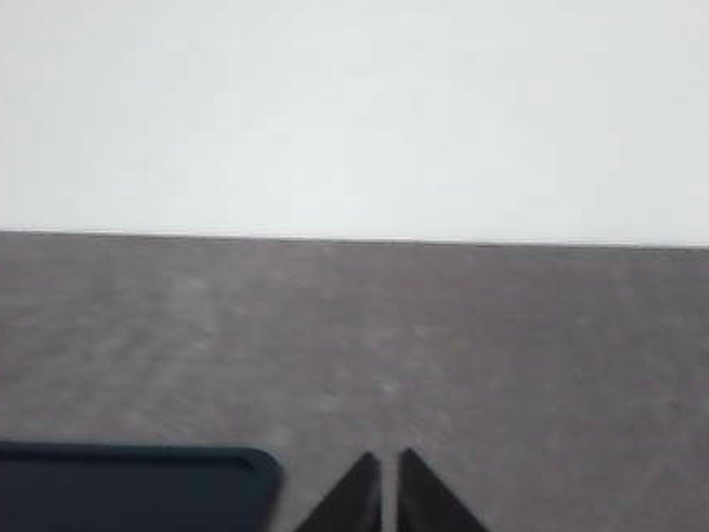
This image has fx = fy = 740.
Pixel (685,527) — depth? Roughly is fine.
37 cm
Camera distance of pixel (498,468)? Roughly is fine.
42 cm
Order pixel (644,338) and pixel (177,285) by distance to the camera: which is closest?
pixel (644,338)
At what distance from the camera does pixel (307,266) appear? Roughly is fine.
69 cm
